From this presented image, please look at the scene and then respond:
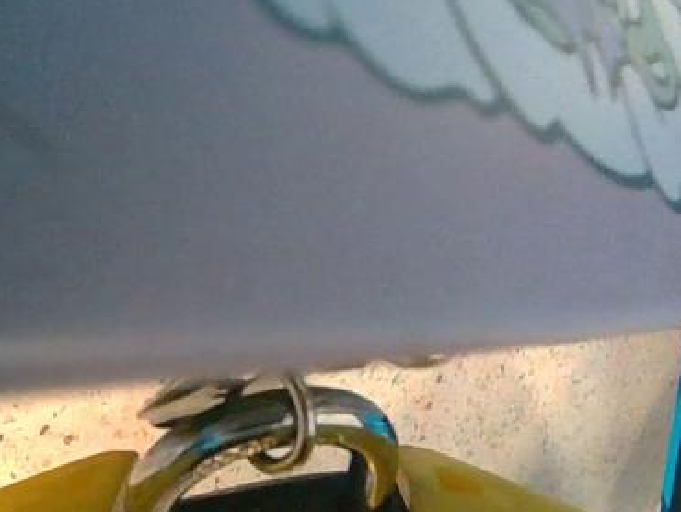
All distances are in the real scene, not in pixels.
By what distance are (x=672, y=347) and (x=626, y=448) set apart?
8.8 centimetres

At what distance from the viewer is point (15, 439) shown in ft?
0.439

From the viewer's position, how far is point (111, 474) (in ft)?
0.263

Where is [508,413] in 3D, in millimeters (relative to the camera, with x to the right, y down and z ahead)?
(70, 66, 315)

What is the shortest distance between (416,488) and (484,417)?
225mm

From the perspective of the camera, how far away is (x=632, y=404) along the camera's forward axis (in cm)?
45.2

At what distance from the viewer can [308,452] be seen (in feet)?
0.240

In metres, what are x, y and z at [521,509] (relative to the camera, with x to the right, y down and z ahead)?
(0.018, 0.025, 0.076)

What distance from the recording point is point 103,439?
151 mm

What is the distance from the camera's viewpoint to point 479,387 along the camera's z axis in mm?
290

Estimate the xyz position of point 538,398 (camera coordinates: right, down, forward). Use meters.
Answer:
(0.088, 0.064, 0.338)

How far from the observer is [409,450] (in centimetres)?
8.8

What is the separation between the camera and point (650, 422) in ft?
1.609

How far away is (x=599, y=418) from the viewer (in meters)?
0.408
